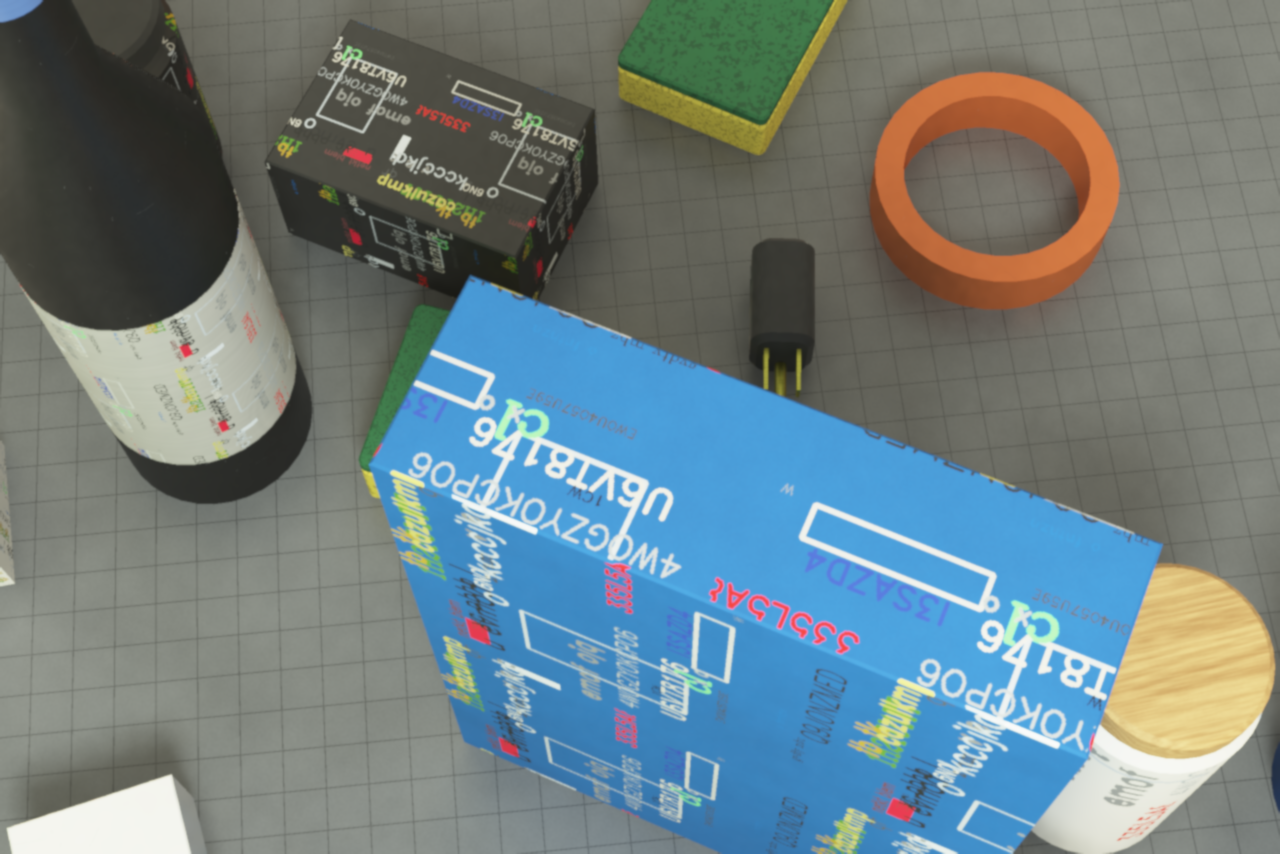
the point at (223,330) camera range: 65.7 centimeters
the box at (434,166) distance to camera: 75.9 centimeters
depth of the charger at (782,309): 76.0 centimeters
